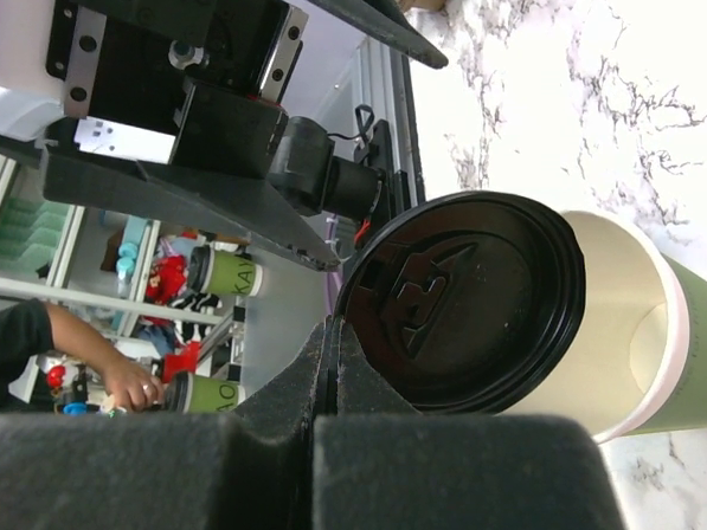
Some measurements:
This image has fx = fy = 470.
camera-to-spot at pixel (680,225) distance = 245 millimetres.
distance from camera to the spot at pixel (353,456) = 32 millimetres.
the spot at pixel (603,15) to the spot at pixel (680,225) straight line = 169 millimetres.
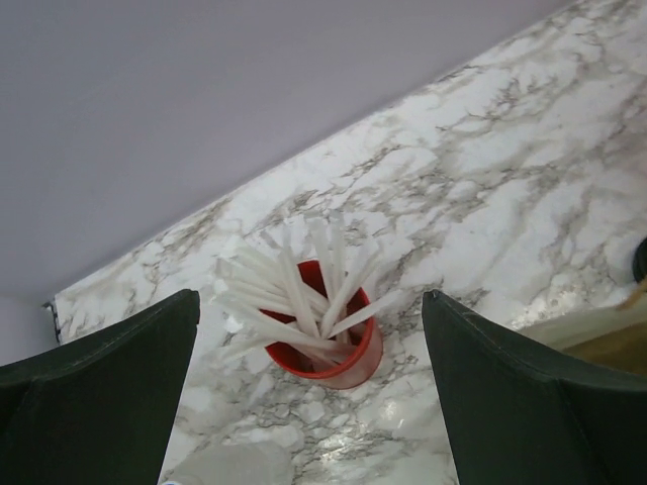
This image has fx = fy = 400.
camera-to-spot at pixel (548,88) distance = 590 millimetres.
distance from camera to the spot at pixel (145,360) = 105 millimetres.
the spot at pixel (114,63) to the spot at pixel (304,360) straight line = 364 millimetres.
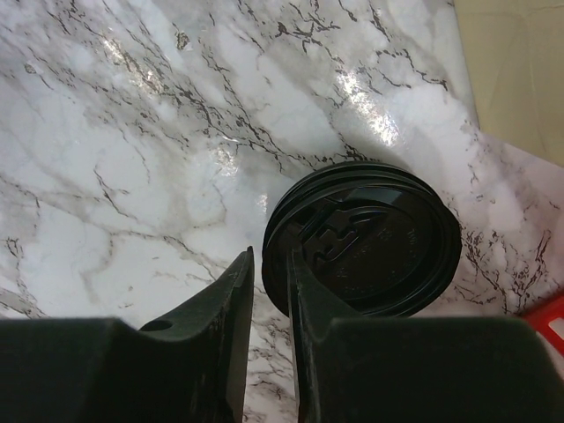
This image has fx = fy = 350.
camera-to-spot at pixel (155,62) distance = 151 millimetres.
distance from camera to the spot at pixel (18,290) = 209 millimetres.
the spot at pixel (155,62) to the spot at pixel (19,232) straight line = 126 millimetres.
